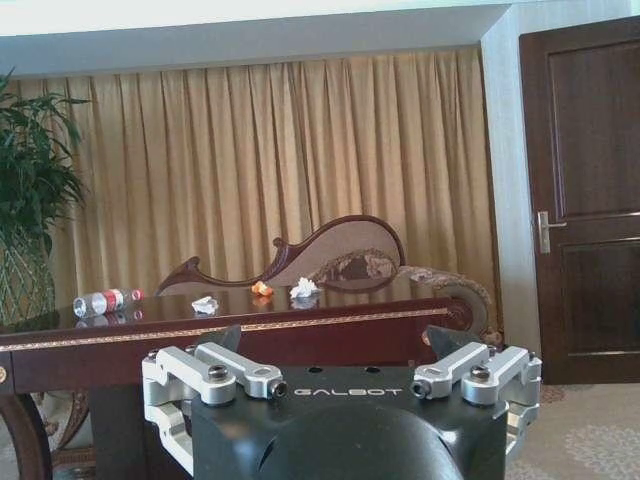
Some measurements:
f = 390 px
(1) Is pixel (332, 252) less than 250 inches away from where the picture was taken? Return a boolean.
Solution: true
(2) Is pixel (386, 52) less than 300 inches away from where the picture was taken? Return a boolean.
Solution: true
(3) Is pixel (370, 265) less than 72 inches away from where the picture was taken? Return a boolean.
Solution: false
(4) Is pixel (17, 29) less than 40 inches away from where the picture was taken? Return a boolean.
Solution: false
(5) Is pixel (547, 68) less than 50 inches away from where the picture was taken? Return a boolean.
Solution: false
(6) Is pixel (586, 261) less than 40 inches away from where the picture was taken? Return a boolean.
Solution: false
